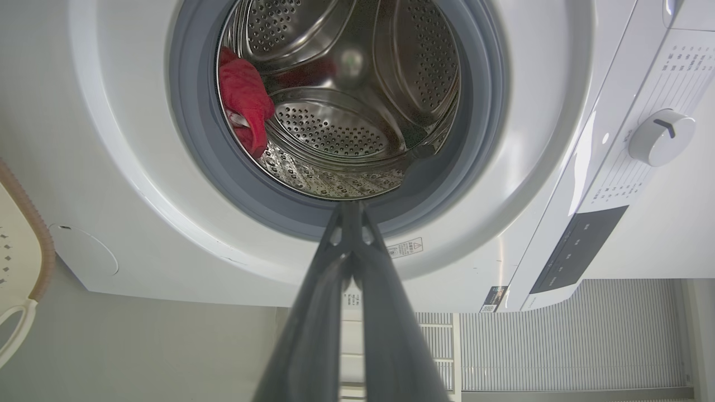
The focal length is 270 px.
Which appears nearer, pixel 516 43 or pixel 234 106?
pixel 516 43

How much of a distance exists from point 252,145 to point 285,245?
0.526 feet

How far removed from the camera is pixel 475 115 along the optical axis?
0.920 ft

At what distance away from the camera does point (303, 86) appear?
0.65m

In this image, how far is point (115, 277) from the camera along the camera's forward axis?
0.44 meters

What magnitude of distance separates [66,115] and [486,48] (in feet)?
1.43

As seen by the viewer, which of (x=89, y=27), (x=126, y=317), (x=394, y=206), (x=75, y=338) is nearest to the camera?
(x=89, y=27)

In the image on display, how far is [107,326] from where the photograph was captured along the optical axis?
543mm

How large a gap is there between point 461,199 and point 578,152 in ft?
0.42

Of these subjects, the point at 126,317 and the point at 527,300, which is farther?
the point at 126,317

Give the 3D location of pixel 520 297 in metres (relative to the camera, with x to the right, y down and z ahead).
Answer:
(0.255, 0.159, 0.414)

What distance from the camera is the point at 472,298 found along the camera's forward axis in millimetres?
414

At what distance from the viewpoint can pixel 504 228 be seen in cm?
33.8

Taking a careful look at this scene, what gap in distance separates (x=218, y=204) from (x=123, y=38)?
0.20 meters

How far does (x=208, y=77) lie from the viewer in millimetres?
316

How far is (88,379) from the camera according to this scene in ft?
1.62

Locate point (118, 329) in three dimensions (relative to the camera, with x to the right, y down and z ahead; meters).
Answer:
(-0.503, 0.292, 0.567)
